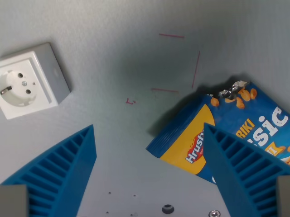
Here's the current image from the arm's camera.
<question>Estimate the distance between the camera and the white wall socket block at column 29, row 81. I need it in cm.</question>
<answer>I'd say 26.0 centimeters.</answer>
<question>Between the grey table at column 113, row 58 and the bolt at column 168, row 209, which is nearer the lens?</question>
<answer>That's the grey table.</answer>
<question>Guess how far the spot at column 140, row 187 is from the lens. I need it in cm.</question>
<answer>Roughly 35.2 centimeters from the viewpoint.</answer>
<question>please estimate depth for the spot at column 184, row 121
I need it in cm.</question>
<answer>Close to 28.4 centimeters.</answer>
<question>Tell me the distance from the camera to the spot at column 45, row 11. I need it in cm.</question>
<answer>Somewhere near 26.5 centimeters.</answer>
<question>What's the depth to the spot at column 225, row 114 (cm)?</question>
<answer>Approximately 28.1 centimeters.</answer>
